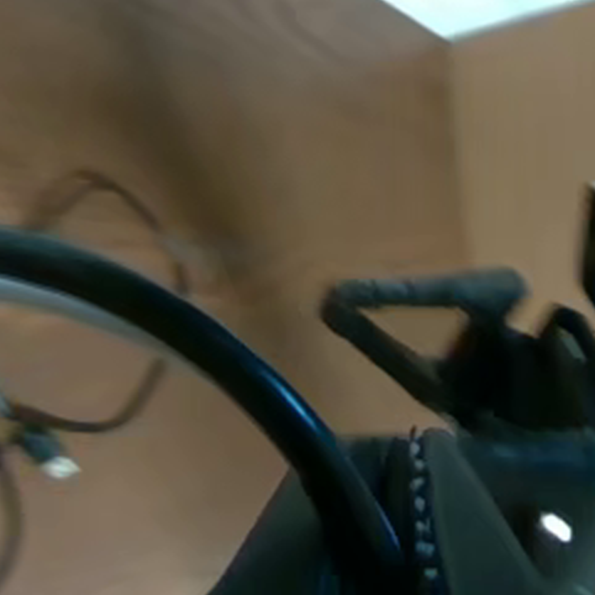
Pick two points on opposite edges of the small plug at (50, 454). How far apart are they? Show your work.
True span ≈ 4.0 cm
Opposite edges: (22, 426), (71, 475)
Span in pixels = sqrt((71 - 22)^2 + (475 - 426)^2) = 69 px
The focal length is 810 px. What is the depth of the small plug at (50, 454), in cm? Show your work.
Distance from the camera = focal length * true span / span in pixels = 810 * 4.0 / 69 = 47.0 cm
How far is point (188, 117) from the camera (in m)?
0.599
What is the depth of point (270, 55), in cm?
71.4
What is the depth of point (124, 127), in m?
0.541
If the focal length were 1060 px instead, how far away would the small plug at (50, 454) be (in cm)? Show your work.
Distance from the camera = focal length * true span / span in pixels = 1060 * 4.0 / 69 = 61.4 cm
